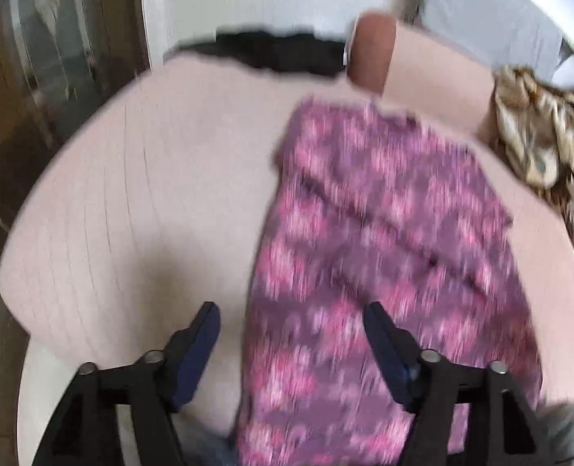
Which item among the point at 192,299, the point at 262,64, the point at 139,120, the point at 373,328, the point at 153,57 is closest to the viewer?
the point at 373,328

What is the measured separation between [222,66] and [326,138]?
1.265ft

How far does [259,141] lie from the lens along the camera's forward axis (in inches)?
14.72

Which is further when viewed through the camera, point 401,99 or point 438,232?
point 401,99

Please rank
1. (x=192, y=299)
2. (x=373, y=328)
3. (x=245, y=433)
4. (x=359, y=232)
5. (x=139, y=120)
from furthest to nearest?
(x=139, y=120), (x=359, y=232), (x=192, y=299), (x=245, y=433), (x=373, y=328)

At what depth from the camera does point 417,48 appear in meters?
0.472

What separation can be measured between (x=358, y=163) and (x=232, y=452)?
388mm

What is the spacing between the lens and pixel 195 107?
41.5 centimetres

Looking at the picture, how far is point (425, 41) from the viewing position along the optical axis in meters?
0.482

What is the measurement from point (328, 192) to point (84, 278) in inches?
12.20

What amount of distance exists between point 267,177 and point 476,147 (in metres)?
0.613

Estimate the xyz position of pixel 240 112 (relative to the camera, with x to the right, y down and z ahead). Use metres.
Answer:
(-0.084, -0.220, 0.418)

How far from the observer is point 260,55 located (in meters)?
0.466

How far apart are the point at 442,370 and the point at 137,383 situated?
0.308 feet

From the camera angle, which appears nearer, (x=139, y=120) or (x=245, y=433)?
(x=245, y=433)

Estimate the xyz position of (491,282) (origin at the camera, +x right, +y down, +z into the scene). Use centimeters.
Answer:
(29.5, 7.1, 27.2)

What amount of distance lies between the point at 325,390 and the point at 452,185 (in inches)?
14.82

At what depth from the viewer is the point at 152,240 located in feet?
0.819

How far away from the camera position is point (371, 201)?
1.057 feet

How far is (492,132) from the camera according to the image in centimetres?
48.7

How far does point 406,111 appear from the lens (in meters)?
0.548

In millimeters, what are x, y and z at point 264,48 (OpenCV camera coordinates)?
(-53, -423, 467)

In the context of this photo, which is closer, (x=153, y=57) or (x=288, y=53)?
(x=288, y=53)
